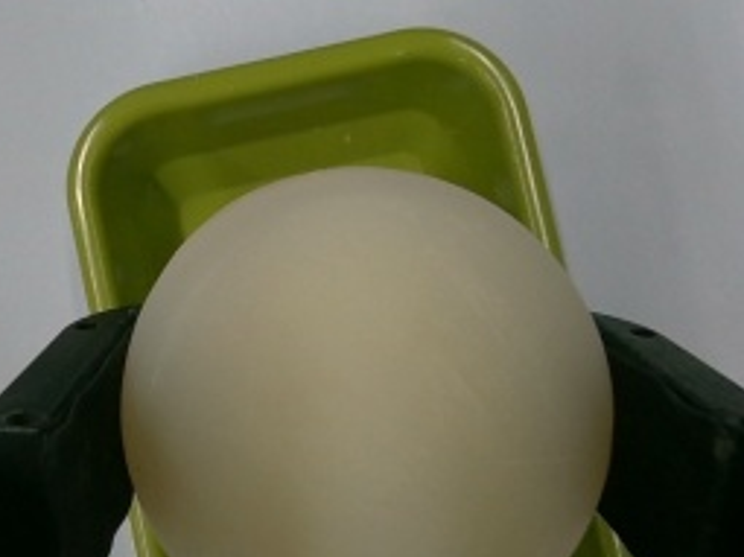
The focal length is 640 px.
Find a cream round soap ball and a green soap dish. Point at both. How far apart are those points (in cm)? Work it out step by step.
Cream round soap ball: at (366, 377), depth: about 7.3 cm
Green soap dish: at (401, 100), depth: about 14.2 cm
Difference across the image: about 5.6 cm
Depth difference = 14.2 - 7.3 = 6.9 cm
Distance = sqrt(difference across the image^2 + depth difference^2) = sqrt(5.6^2 + 6.9^2) = 8.9 cm
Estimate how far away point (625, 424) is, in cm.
8.2
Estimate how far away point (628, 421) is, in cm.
8.2
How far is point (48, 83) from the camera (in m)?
0.168
